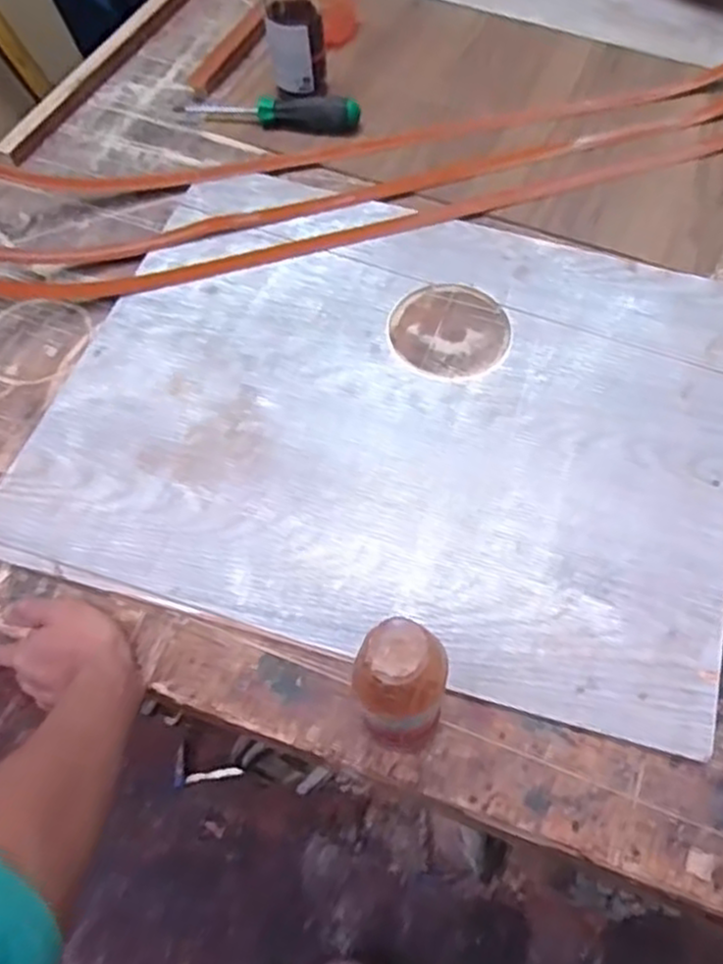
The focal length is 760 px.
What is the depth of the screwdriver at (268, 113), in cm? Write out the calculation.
Edge pixels: (179, 113), (361, 113)
True size parallel to the image plane ≈ 20.5 cm
Size in pixels = 361 − 179 = 182 px
Depth = focal length × true size / size in pixels = 760 × 20.5 / 182 = 85.6 cm
